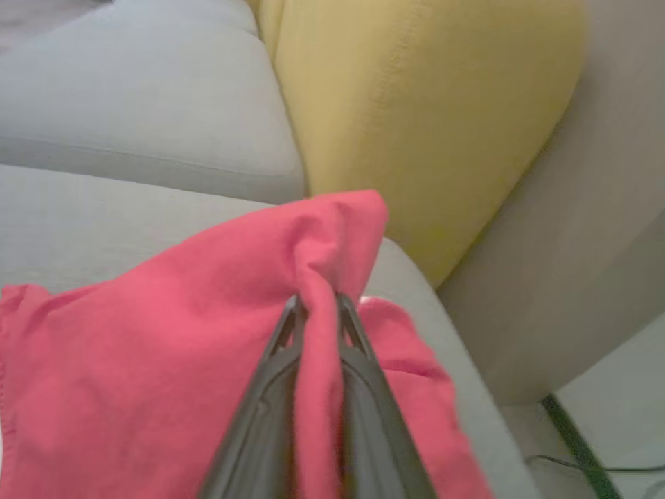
The spot at [89, 84] lies at roughly 20 in from the camera.
Depth-wise, of the spot at [143, 224] and the yellow back cushion at pixel [424, 104], the nearer is the spot at [143, 224].
Along the camera's viewing axis, the spot at [395, 291] is 15 in out.
